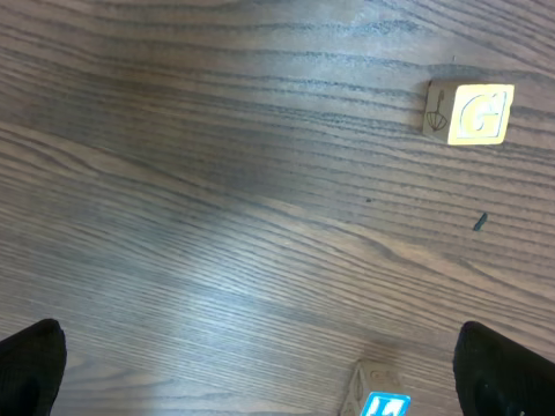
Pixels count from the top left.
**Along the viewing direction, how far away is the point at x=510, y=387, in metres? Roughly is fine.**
0.07 metres, roughly.

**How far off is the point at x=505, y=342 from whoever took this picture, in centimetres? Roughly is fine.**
Its depth is about 8 centimetres.

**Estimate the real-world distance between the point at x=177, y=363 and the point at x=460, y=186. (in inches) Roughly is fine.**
About 9 inches, straight-line.

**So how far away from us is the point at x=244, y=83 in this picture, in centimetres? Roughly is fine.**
Maybe 21 centimetres.

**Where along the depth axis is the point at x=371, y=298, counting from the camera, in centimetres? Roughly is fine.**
Maybe 27 centimetres.

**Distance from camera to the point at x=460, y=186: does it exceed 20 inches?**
No

